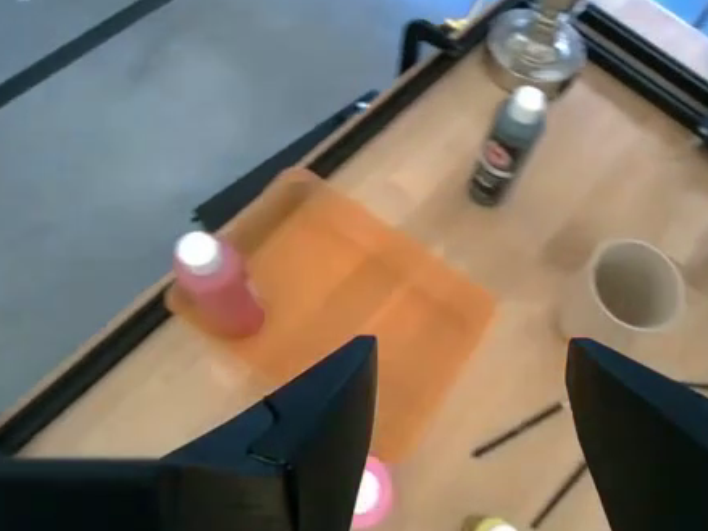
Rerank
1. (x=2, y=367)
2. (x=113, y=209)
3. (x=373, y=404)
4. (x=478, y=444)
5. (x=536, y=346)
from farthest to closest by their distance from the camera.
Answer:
(x=113, y=209), (x=2, y=367), (x=536, y=346), (x=478, y=444), (x=373, y=404)

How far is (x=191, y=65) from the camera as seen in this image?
5.752ft

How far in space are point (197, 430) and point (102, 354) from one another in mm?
115

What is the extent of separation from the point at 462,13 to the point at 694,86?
1399 mm

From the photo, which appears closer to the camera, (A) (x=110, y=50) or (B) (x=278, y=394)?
(B) (x=278, y=394)

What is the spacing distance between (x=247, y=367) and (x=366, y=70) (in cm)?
145.3

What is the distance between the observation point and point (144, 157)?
1617mm

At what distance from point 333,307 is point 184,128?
1.295m

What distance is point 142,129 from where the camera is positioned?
5.431ft

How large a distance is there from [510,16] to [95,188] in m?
1.308

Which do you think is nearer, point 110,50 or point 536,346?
point 536,346

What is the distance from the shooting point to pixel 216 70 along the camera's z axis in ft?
5.741

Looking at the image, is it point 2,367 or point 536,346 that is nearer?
point 536,346

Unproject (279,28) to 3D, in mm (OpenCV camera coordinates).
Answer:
(-247, -809, 1827)

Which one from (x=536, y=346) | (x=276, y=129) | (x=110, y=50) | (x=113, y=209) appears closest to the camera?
(x=536, y=346)

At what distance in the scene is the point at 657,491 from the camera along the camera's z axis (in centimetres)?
6.7

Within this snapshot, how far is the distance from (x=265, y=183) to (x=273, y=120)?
0.726 m

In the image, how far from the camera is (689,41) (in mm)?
699

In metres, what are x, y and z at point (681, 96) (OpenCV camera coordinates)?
(0.444, -0.231, 0.655)

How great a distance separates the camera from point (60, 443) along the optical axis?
500 millimetres

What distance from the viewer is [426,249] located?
57.8cm

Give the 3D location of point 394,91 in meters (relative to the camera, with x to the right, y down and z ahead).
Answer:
(0.051, -0.212, 0.636)

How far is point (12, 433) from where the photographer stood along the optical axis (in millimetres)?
490
